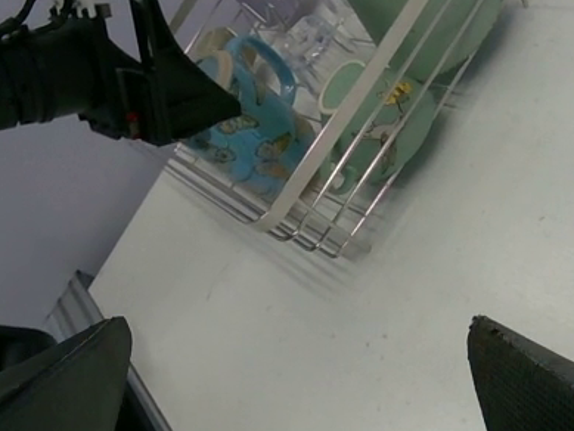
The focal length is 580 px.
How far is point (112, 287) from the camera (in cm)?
73.5
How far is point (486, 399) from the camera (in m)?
0.133
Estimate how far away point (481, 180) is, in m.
0.409
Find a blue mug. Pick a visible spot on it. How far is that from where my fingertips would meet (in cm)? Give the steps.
Where the fingertips would meet: at (295, 318), depth ≈ 14.9 cm
Blue mug: at (257, 146), depth ≈ 48.2 cm
Ahead = object depth - fingertip depth = 48.2 - 14.9 = 33.3 cm
Right of the fingertips ≈ -3.5 cm
Down from the fingertips ≈ -10.2 cm
Distance = √(ahead² + right² + down²) = √(33.3² + (-3.5)² + (-10.2)²) = 35.0 cm
